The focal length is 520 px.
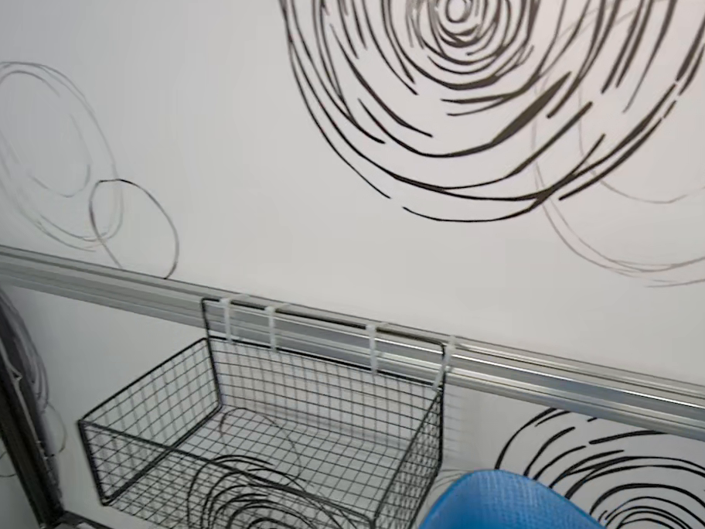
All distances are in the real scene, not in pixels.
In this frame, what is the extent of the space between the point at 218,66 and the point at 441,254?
0.246 m

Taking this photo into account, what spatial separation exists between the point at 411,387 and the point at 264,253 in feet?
0.640

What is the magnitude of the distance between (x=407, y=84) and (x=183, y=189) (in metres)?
0.268

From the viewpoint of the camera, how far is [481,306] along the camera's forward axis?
44.7 cm

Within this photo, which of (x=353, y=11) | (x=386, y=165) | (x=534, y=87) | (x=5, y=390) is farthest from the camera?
(x=5, y=390)

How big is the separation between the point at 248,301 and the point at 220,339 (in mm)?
54

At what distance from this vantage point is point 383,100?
1.412ft

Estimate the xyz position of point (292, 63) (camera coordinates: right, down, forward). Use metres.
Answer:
(-0.044, -0.151, 0.460)

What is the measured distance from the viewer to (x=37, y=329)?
2.656ft

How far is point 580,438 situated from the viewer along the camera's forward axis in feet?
1.458

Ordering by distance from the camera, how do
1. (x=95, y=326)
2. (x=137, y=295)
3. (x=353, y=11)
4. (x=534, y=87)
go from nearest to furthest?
1. (x=534, y=87)
2. (x=353, y=11)
3. (x=137, y=295)
4. (x=95, y=326)

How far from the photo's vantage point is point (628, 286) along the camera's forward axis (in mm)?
377

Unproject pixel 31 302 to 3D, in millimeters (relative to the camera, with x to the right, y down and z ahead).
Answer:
(-426, 54, 789)

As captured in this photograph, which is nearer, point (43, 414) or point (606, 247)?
point (606, 247)

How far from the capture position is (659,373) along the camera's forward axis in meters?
0.384

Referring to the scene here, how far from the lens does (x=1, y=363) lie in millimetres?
829

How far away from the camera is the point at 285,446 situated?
651 mm

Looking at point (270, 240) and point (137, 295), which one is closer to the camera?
point (270, 240)

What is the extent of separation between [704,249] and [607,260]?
68 millimetres

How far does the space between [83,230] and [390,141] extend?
41.6 cm

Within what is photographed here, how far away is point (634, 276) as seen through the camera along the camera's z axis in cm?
37.2

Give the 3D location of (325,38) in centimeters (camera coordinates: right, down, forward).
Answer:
(-1.6, -16.3, 43.8)

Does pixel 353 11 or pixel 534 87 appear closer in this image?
pixel 534 87
